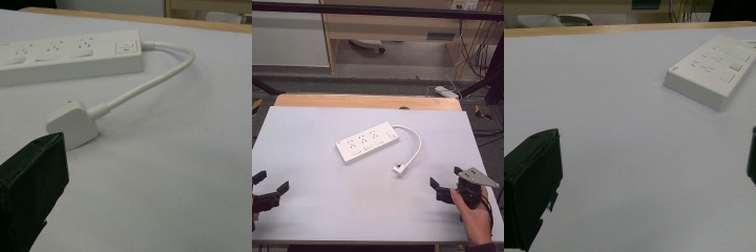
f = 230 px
Using depth, how far is the plug @ (72, 124) from the point at (234, 75)?
About 0.20 meters, straight-line.

Using depth, how far is the point at (106, 25) from the point at (114, 187)?
About 0.36 meters, straight-line.

Using depth, how far is the point at (92, 104) from the point at (39, 198)?
About 0.19 meters, straight-line.

Using depth, how far is the point at (121, 62) from the point at (226, 239)?
About 0.23 meters, straight-line.

